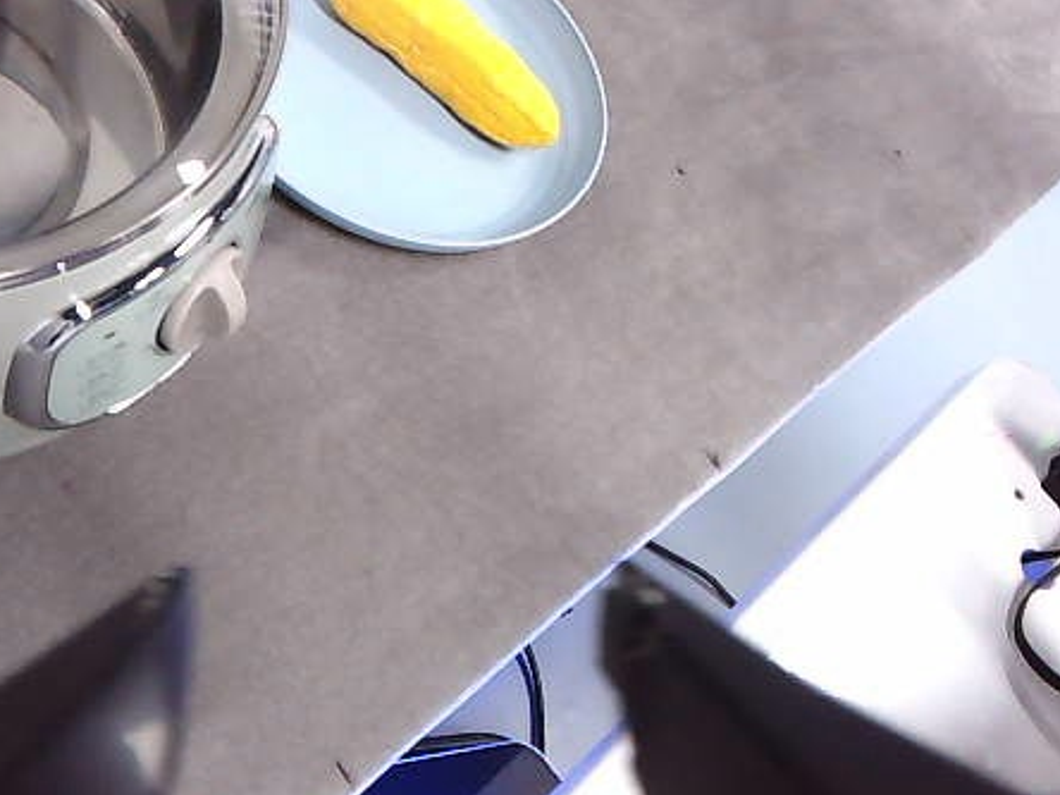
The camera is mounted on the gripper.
Looking at the image, the knob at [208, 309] is positioned relative to the plate at [373, 153] in this vertical direction: down.
Along the camera's depth axis, the plate at [373, 153] relative to the knob is farther.
Since the knob won't move, the plate at [373, 153] must go to the left in the image to meet it.
